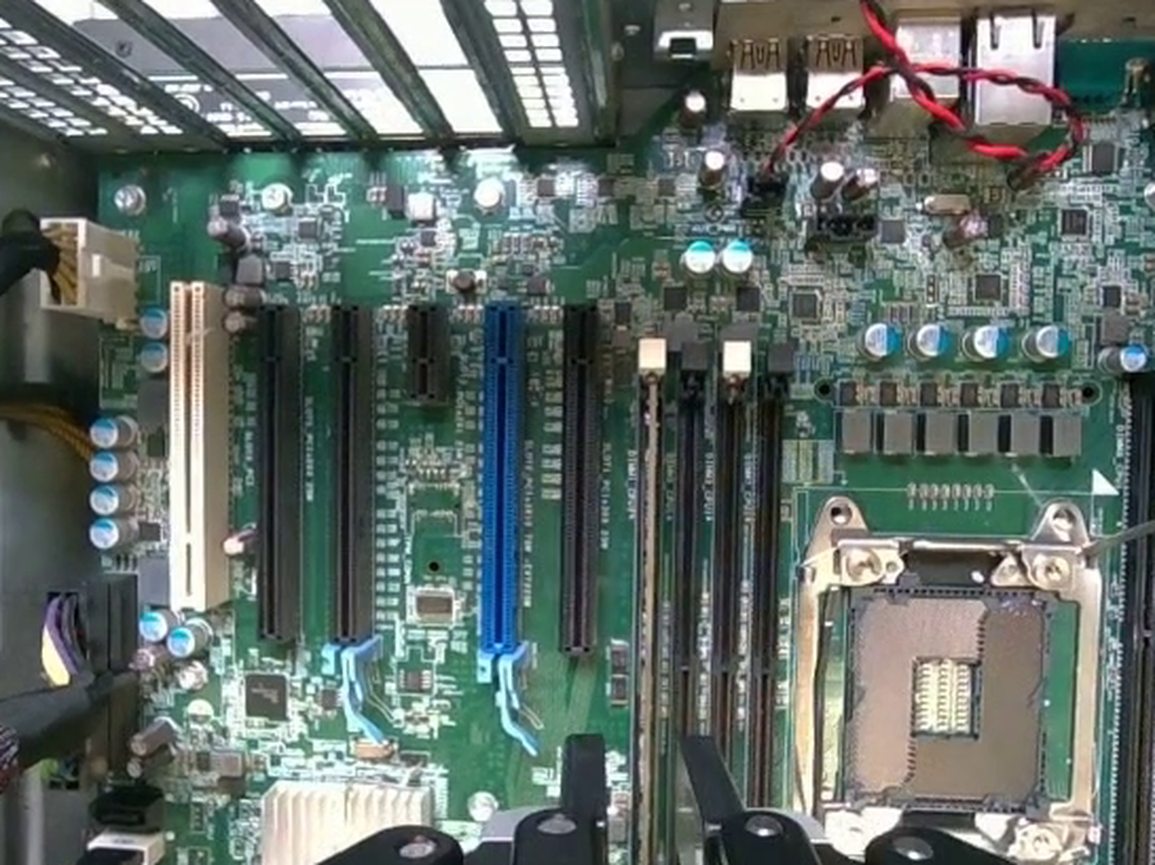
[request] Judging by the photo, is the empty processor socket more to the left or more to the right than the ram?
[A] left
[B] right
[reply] [B]
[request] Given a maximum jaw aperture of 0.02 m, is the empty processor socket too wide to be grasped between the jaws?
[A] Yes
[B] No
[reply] [A]
